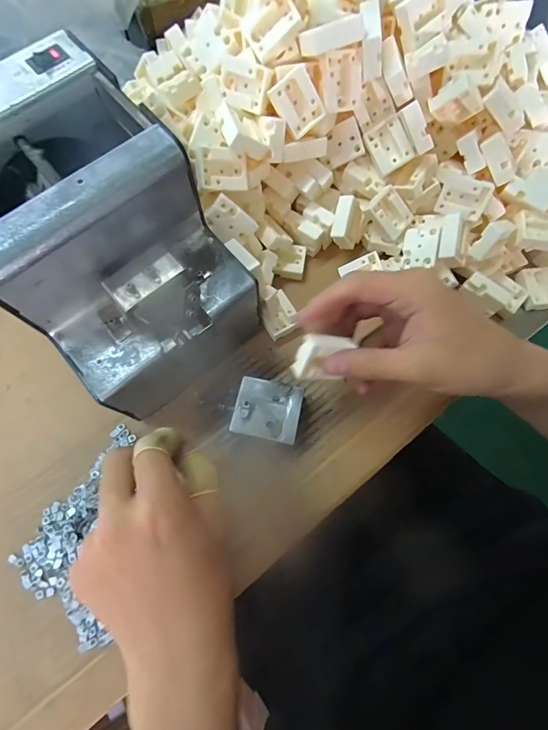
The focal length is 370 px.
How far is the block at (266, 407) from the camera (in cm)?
28.3
